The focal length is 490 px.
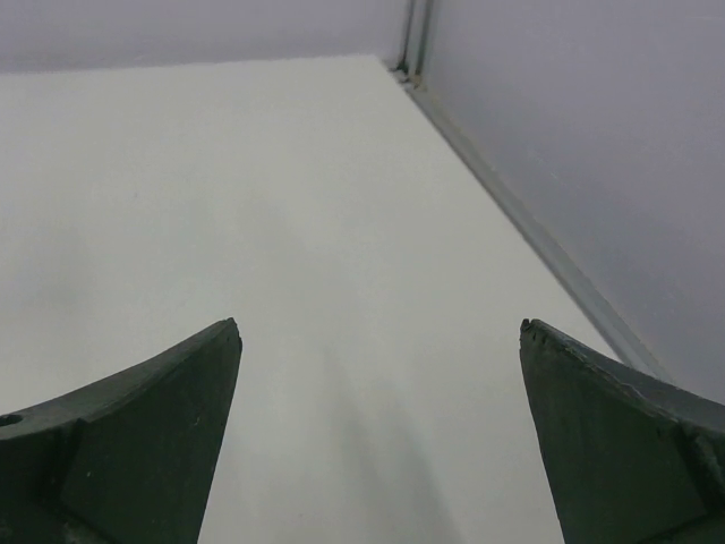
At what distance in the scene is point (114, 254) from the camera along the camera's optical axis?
323mm

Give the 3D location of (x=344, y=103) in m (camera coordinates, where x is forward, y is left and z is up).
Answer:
(0.486, 0.017, 0.167)

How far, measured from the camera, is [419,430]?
10.03 inches

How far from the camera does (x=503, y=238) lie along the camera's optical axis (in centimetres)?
36.6

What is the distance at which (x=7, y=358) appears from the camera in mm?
265

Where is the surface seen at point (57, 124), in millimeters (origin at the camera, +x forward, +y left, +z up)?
(420, 256, 124)

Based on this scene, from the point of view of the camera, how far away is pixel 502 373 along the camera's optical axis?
0.283 meters

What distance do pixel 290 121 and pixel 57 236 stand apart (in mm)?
216

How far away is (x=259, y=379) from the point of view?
10.58 inches

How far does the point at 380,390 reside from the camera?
0.883 feet

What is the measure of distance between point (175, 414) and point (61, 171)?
0.347 m

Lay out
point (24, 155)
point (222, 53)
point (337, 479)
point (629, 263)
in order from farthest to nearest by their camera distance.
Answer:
point (222, 53) > point (24, 155) > point (629, 263) > point (337, 479)

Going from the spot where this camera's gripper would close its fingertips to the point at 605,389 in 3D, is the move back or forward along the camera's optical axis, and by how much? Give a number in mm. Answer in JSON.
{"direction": "back", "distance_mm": 60}

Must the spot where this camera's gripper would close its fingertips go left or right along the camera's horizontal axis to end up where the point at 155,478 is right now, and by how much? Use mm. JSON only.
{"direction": "left", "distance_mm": 45}

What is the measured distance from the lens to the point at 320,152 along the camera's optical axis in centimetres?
42.3

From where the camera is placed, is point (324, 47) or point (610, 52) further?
point (324, 47)

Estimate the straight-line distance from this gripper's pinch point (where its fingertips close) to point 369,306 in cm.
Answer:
16.1

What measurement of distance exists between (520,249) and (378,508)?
0.212 metres

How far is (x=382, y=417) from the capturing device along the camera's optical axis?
25.9 cm

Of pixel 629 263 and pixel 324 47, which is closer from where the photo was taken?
pixel 629 263

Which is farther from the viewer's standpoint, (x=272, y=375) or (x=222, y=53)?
(x=222, y=53)

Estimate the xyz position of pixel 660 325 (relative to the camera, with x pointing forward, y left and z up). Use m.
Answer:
(0.343, -0.216, -0.039)

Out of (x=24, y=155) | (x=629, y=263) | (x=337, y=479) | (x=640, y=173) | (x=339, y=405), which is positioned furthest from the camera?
(x=24, y=155)

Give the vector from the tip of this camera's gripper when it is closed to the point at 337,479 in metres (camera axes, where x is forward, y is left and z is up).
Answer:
(0.084, 0.017, -0.082)

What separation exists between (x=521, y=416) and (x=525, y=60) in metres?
0.313

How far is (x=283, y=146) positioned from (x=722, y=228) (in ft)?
1.078

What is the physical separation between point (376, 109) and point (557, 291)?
10.20 inches
